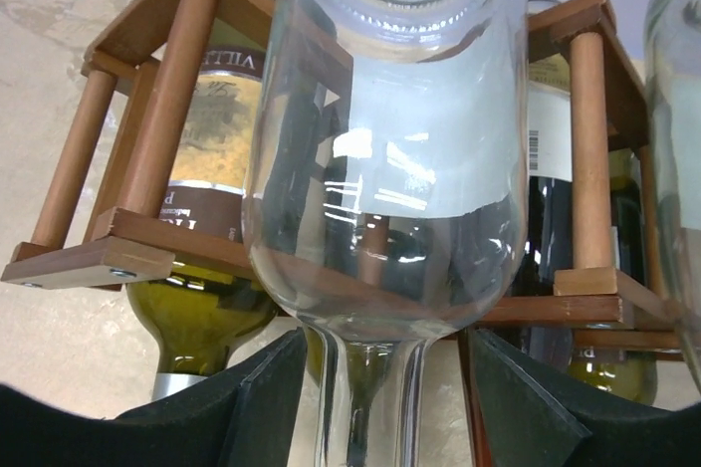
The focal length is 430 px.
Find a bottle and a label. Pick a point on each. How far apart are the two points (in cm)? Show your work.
Bottle: pixel (203, 310), depth ≈ 18.7 cm
Label: pixel (550, 113), depth ≈ 20.9 cm
Gap in the image plane ≈ 18.3 cm
Depth gap = 20.9 - 18.7 = 2.2 cm
Straight-line distance = √(gap in the image plane² + depth gap²) = √(18.3² + 2.2²) = 18.4 cm
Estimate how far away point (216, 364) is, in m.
0.194
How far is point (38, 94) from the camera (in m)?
0.390
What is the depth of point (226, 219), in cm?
18.5
